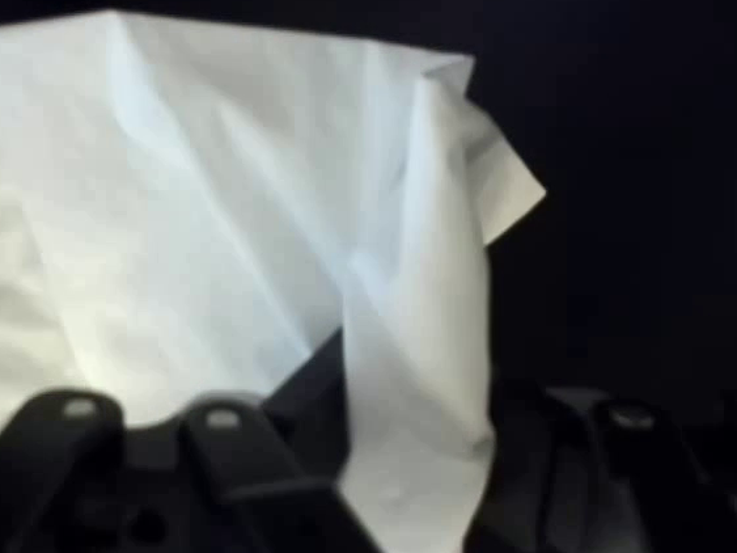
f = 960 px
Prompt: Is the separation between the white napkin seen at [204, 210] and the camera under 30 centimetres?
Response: yes

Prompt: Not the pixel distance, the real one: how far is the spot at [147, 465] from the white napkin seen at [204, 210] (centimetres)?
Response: 6.1 centimetres

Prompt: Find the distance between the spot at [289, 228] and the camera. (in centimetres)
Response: 16.8 centimetres

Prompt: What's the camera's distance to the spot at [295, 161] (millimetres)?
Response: 168 millimetres

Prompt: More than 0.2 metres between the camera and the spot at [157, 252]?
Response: no

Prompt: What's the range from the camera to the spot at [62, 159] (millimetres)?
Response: 175 millimetres

